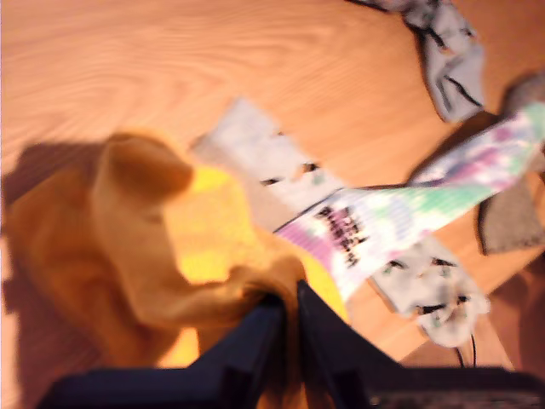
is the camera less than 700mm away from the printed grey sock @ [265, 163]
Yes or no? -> Yes
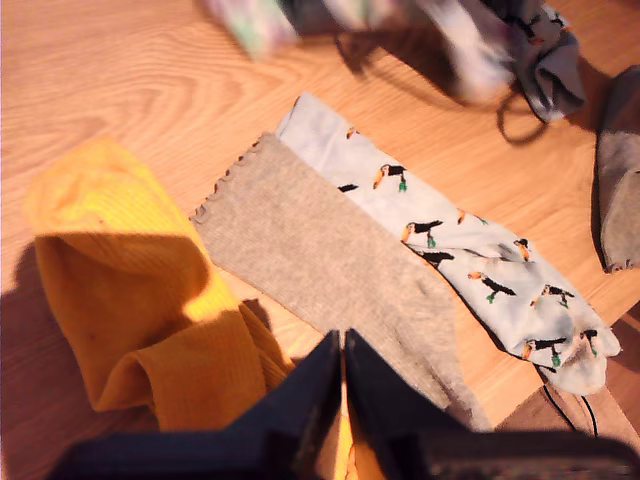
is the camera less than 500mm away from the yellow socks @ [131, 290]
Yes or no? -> Yes
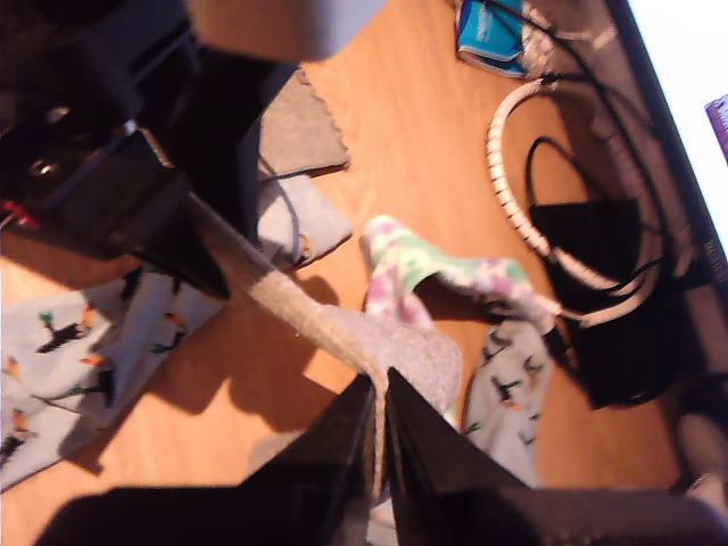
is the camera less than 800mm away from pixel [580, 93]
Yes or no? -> Yes
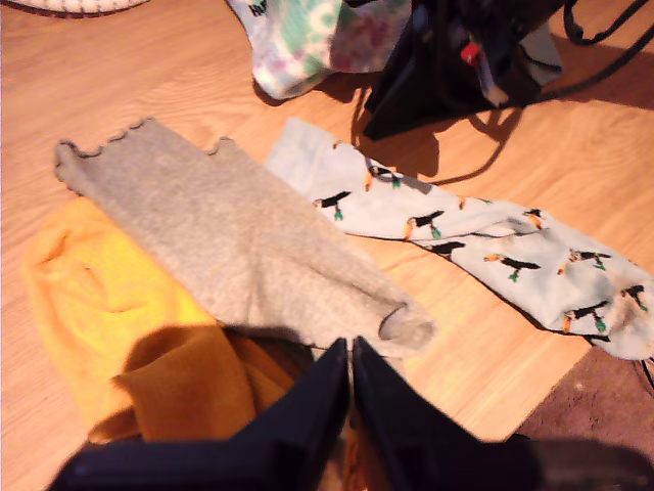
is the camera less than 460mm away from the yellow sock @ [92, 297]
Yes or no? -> Yes
